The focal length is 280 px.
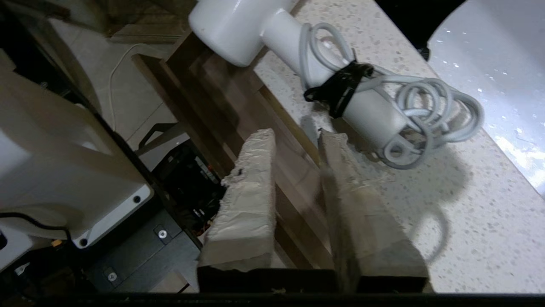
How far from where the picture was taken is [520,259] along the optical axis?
260 mm

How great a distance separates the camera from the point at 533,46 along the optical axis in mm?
346

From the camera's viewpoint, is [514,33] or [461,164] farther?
[514,33]

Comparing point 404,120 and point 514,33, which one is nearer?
point 404,120

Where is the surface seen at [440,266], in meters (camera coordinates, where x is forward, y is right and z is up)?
(0.283, 0.172, -0.113)

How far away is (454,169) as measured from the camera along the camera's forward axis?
267mm

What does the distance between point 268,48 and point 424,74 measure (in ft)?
0.539

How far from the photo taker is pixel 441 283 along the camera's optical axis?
0.285 m

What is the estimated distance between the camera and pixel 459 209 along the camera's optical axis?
0.270m

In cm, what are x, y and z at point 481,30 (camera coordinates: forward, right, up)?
(36.3, 27.7, 16.6)

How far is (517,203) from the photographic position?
0.254 m

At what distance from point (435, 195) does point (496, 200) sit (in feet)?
0.168

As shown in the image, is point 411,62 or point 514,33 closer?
point 411,62

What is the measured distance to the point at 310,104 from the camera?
0.992ft

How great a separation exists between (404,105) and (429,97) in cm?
2.8

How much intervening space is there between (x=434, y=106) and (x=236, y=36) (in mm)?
194

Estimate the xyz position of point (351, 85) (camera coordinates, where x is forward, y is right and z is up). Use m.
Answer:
(0.237, 0.067, 0.060)

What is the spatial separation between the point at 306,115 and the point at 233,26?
0.381 feet

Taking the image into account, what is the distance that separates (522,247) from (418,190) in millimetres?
102

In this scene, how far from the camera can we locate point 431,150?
0.245 m

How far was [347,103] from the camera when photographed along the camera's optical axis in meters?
0.245
